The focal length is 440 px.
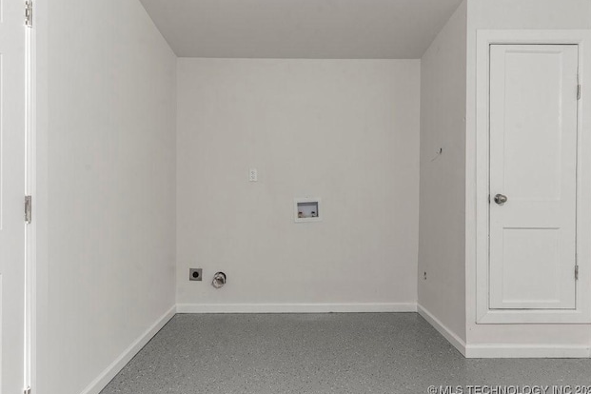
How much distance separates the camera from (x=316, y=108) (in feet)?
13.3

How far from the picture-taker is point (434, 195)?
141 inches

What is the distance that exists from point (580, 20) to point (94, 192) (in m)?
3.11

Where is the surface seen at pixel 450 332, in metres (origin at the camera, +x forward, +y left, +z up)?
(3.10, -1.10, -0.96)

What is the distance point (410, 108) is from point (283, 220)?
1.57 m

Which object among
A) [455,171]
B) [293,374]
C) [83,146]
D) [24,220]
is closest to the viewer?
[24,220]

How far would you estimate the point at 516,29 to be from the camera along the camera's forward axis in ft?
9.26

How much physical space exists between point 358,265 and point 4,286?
9.82ft

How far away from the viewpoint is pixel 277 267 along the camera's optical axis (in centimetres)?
405

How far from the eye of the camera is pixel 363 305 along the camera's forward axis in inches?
159

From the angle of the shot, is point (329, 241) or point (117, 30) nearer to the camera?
point (117, 30)

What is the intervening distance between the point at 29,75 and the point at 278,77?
2.59 meters

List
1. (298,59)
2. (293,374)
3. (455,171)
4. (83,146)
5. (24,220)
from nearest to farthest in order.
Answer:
(24,220), (83,146), (293,374), (455,171), (298,59)

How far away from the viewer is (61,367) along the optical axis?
190 cm

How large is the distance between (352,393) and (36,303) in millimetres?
1532

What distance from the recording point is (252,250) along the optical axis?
4.05 m

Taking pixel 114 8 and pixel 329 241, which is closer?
pixel 114 8

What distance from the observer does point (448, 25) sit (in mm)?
3229

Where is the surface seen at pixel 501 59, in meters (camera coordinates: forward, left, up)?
(2.82, -1.32, 0.88)

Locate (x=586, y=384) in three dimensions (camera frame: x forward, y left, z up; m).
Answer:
(2.39, -1.59, -1.02)

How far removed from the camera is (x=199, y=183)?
4.04m

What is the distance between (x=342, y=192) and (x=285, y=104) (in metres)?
0.97
